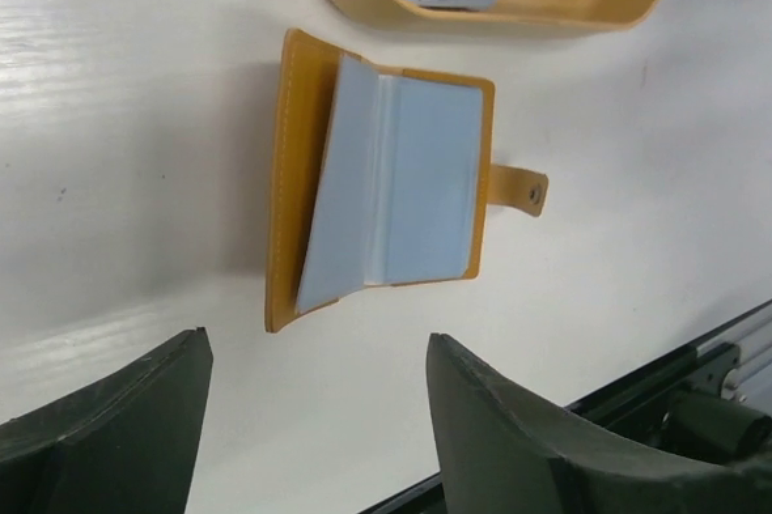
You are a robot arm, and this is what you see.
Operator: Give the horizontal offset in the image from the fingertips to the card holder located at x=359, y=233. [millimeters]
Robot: Best guess: 13 millimeters right.
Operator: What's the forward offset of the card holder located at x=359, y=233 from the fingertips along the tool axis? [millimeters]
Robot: Looks like 95 millimeters.
